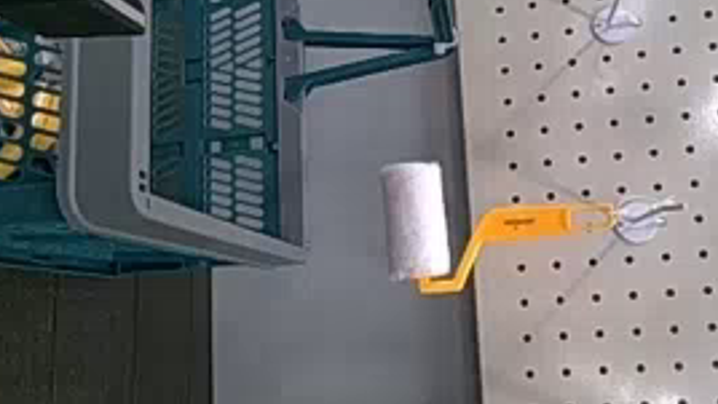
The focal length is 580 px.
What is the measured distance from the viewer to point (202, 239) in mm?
279

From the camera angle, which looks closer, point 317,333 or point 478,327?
point 478,327

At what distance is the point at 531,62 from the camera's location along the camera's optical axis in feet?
1.64

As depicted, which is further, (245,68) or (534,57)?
(534,57)

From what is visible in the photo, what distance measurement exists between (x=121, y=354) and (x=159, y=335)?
0.155 ft

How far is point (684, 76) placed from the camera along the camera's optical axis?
46.2 cm

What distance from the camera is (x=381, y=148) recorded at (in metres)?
0.56

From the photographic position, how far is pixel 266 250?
0.33 metres

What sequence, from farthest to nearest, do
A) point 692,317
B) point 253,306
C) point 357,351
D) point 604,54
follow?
point 253,306, point 357,351, point 604,54, point 692,317

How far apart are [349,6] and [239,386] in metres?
0.39

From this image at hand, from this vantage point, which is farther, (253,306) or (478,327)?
(253,306)

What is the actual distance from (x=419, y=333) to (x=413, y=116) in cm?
20.3

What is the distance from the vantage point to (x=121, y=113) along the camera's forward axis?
8.74 inches

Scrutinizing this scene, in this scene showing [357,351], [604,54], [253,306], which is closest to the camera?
[604,54]

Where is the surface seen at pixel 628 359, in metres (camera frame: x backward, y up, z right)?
(-0.431, -0.125, 0.213)

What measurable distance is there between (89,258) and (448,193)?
29.1 centimetres

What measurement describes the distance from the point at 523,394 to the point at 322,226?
0.785 ft

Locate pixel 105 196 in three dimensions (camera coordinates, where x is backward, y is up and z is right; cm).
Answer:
(-21.8, 0.1, -9.0)

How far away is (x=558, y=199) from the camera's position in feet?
1.54

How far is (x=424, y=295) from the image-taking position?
51.9 cm

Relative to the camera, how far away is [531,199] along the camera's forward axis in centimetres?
47.6

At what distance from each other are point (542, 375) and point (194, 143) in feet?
1.05

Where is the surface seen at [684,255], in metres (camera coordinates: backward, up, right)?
(-0.435, -0.042, 0.260)
